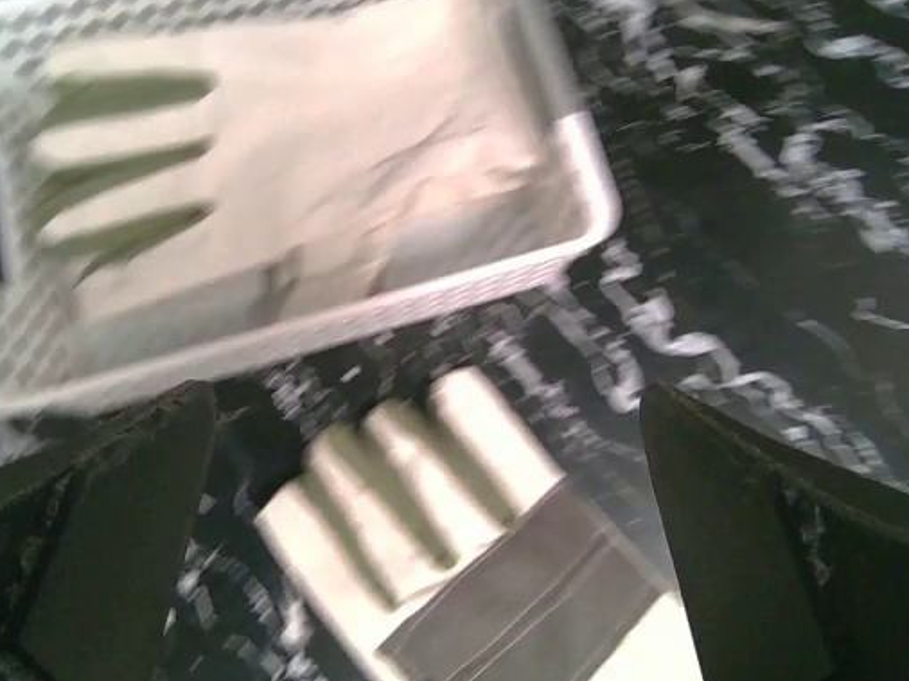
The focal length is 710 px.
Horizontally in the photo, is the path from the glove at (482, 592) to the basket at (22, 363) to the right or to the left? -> Left.
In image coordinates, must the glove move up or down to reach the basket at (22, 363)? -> Up.
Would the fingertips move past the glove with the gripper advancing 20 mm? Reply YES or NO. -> NO.
